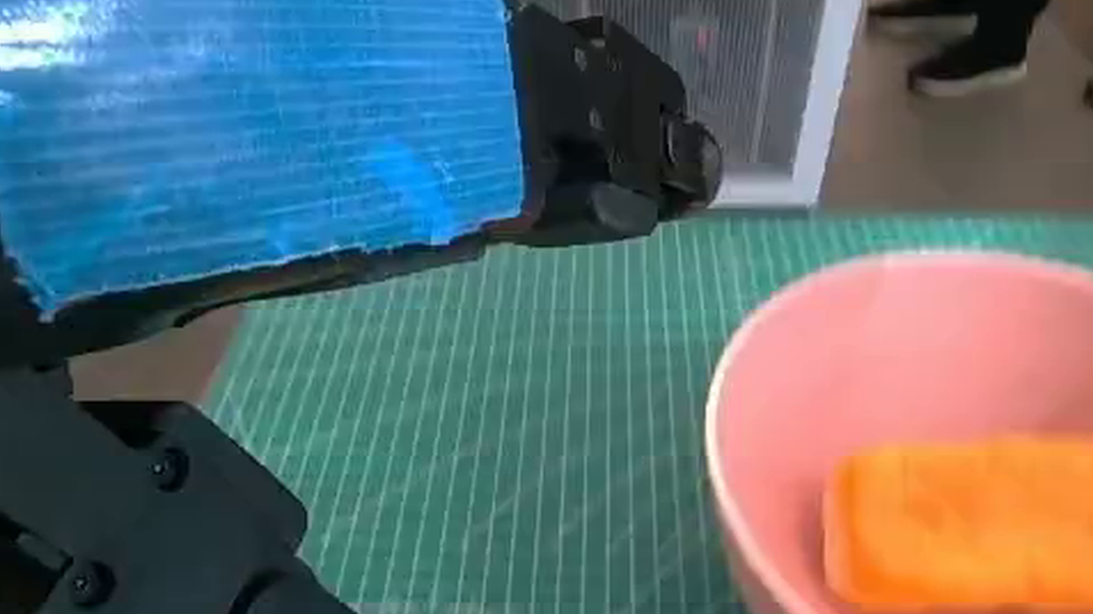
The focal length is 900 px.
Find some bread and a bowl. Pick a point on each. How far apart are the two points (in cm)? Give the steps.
Bread: at (1048, 525), depth: about 29.2 cm
Bowl: at (894, 347), depth: about 33.9 cm
Gap across the image: about 6.8 cm
Depth gap = 33.9 - 29.2 = 4.7 cm
Straight-line distance = sqrt(gap across the image^2 + depth gap^2) = sqrt(6.8^2 + 4.7^2) = 8.3 cm
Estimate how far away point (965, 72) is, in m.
1.980
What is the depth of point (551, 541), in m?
0.367
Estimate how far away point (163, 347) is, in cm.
152.6
